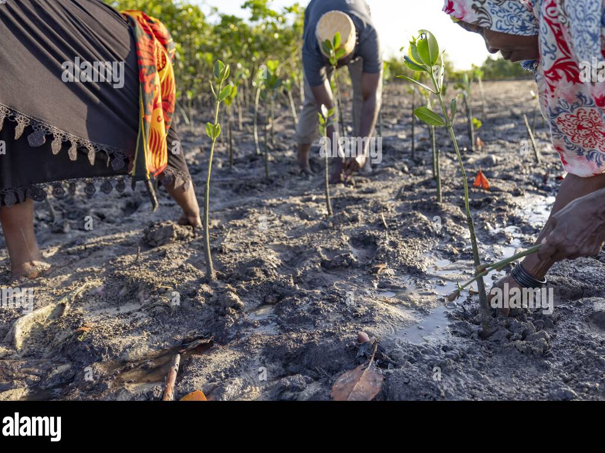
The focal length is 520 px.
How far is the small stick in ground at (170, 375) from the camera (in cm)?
162.7
